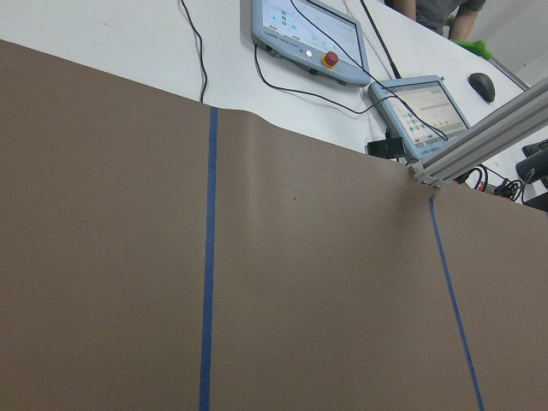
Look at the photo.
Euclidean the surface at (106,229)–the surface at (170,76) - 35.6cm
Euclidean the surface at (359,362)–the surface at (426,158) - 36.6cm
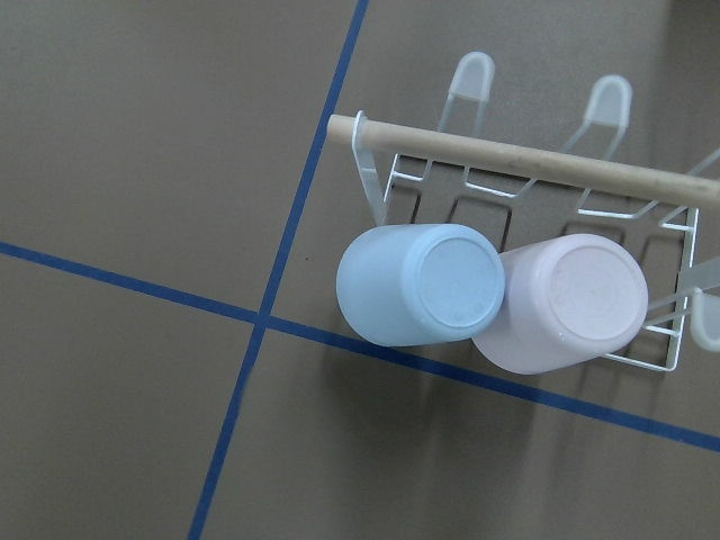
Euclidean the surface at (395,180)–the surface at (525,286) - 20.3cm
Euclidean the surface at (11,421)–the surface at (252,114) - 32.6cm
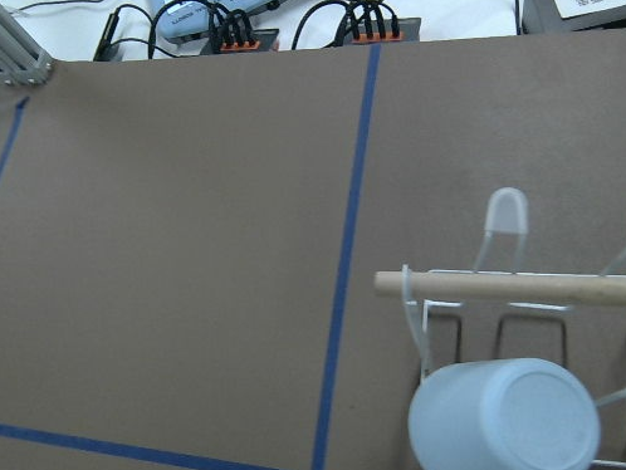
Euclidean the surface at (429,295)–the surface at (11,148) - 54.3cm
Euclidean the surface at (32,317)–the surface at (265,81) - 32.2cm
